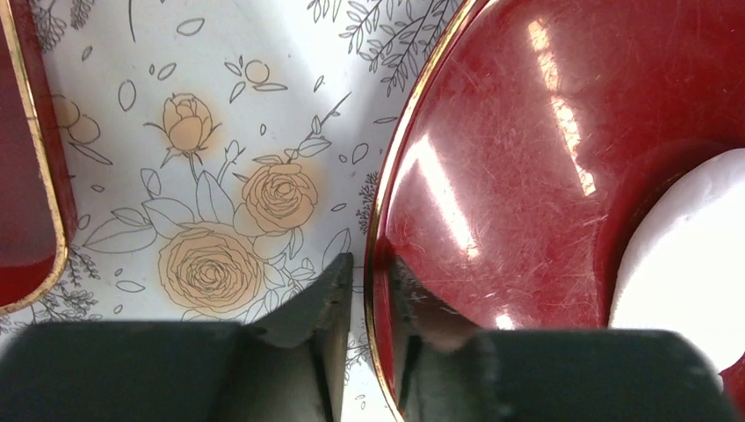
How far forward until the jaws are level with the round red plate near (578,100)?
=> 4.2cm.
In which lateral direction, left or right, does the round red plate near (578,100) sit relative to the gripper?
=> Right.
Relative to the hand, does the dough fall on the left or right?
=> Right.
